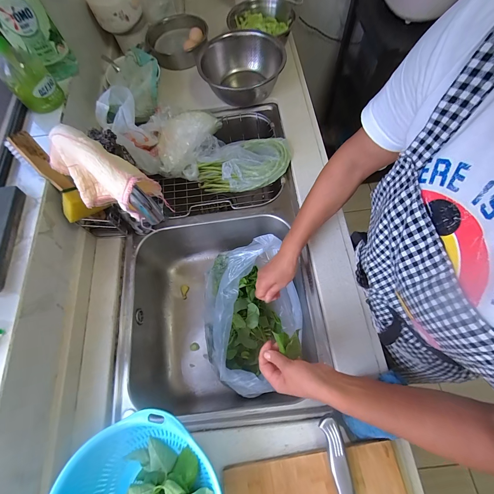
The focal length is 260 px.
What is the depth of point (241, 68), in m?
0.717
